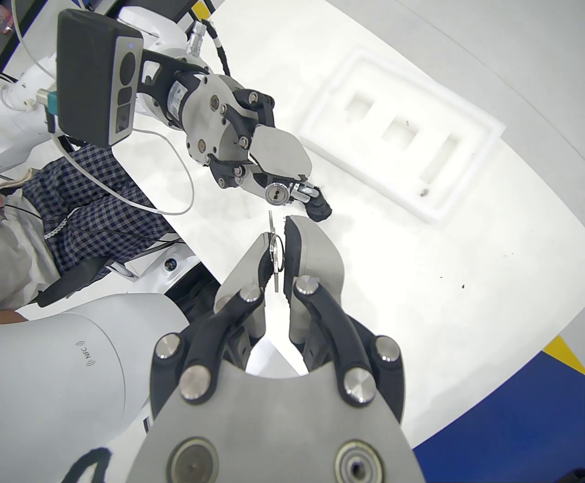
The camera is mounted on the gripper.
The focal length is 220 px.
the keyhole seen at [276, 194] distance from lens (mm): 165
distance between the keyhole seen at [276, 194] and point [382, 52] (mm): 464
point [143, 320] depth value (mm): 392
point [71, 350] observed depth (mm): 269
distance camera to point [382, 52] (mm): 416
